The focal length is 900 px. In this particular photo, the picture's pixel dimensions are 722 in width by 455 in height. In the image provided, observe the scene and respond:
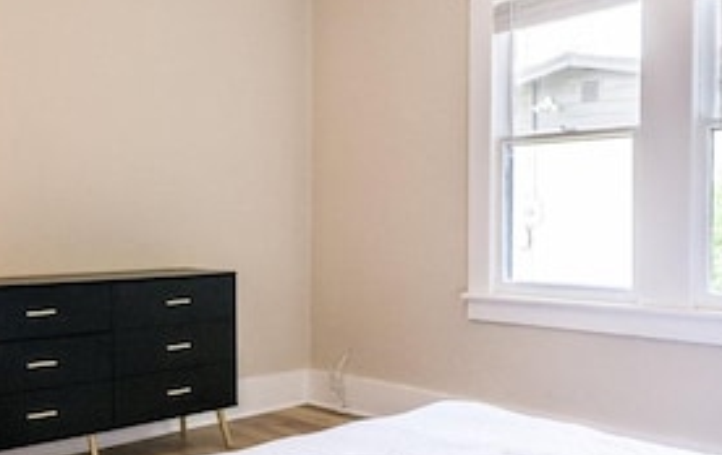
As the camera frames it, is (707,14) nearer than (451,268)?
Yes

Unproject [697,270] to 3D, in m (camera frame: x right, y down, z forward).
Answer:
(1.24, 0.17, 3.39)

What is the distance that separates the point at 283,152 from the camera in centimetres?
473

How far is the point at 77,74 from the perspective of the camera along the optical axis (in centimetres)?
388

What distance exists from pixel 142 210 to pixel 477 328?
5.30 ft

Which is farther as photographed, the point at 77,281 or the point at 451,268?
the point at 451,268

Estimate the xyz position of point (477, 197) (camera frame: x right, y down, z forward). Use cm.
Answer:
(51, -12, 408)

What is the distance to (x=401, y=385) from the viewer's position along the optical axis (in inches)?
172

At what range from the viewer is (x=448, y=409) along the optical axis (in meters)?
2.22

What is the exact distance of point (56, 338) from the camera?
3298mm

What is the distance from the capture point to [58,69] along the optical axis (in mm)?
3811

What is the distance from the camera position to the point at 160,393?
3650 mm

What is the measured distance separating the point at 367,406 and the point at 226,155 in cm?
144

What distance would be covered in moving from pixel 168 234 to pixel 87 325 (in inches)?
35.0

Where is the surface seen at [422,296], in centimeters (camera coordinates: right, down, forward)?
(29, 34, 431)

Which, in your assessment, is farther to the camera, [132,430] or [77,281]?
[132,430]

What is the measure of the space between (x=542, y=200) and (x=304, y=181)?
1395 millimetres

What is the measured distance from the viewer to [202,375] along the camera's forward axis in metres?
3.82

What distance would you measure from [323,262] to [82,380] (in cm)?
170

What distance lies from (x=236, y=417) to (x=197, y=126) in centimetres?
144

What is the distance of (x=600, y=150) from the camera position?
12.4 feet
